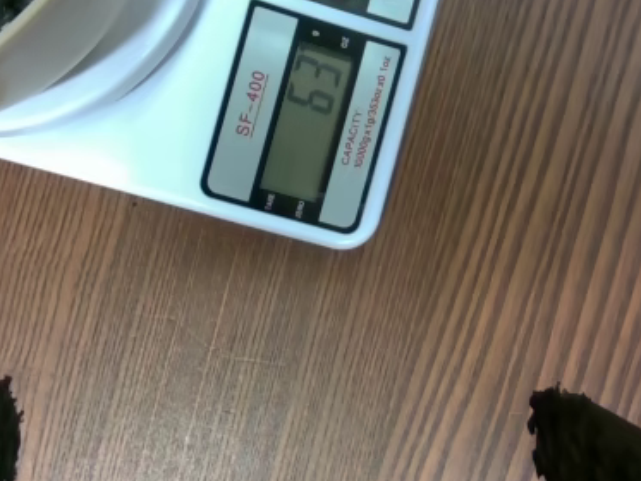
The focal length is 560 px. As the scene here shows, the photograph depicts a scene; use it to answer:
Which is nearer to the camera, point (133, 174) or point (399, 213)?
point (133, 174)

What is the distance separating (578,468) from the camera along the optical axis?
0.09 meters

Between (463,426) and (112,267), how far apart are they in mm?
144

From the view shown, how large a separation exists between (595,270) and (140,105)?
6.83 inches

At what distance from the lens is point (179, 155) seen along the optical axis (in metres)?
0.18

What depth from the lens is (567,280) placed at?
0.693ft

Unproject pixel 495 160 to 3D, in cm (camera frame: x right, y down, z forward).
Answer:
(6.4, -3.0, 20.8)

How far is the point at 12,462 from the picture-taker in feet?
0.31

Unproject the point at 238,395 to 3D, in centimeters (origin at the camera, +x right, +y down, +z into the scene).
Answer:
(-3.1, 5.8, 20.9)

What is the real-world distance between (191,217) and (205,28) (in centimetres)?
6.8

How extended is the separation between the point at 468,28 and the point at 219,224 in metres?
0.12

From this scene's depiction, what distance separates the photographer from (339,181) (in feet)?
0.62

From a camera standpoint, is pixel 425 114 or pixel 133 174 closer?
pixel 133 174

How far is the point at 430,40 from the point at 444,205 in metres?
0.06

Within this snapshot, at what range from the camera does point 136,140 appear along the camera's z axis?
18.2cm

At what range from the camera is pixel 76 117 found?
178 mm

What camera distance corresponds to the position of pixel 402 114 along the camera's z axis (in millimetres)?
192

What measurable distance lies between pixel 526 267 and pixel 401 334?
5.2 centimetres

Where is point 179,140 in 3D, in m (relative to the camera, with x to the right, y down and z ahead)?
(-0.047, -0.034, 0.183)

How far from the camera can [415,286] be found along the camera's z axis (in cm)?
21.0

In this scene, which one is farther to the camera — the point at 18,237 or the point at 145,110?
the point at 18,237
